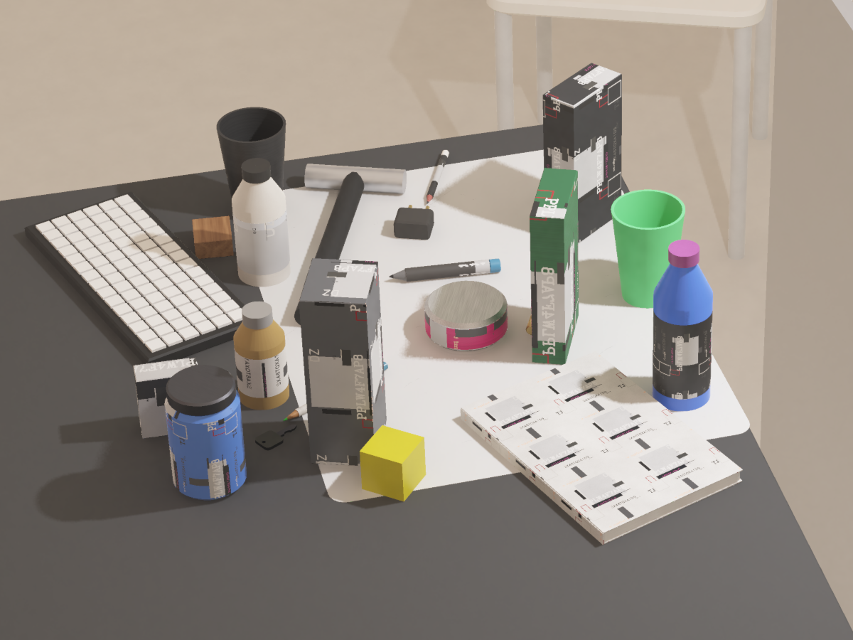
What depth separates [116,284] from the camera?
9.885 ft

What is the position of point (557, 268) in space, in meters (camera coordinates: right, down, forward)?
(0.129, -0.051, 2.826)

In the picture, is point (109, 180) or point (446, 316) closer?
point (446, 316)

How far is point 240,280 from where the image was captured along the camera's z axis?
3.040m

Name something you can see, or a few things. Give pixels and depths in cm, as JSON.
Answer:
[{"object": "cup", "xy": [645, 240], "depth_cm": 291.0}, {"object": "key", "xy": [273, 438], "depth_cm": 280.5}]

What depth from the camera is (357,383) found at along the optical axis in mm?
2711

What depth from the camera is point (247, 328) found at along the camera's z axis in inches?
110.64

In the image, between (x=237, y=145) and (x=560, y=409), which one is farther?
(x=237, y=145)

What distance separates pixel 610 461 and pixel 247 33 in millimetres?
2773

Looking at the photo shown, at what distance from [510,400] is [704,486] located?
0.758 ft

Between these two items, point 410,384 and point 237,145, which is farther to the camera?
point 237,145

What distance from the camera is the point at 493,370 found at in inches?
113.75

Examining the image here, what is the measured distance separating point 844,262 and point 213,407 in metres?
0.834

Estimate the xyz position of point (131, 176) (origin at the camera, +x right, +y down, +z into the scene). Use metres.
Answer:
(-0.513, -0.250, 4.977)

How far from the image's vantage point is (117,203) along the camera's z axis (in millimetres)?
3147

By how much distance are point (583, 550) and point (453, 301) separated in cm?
38.0

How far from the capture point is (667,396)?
2.817 metres

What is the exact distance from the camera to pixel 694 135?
502.0cm
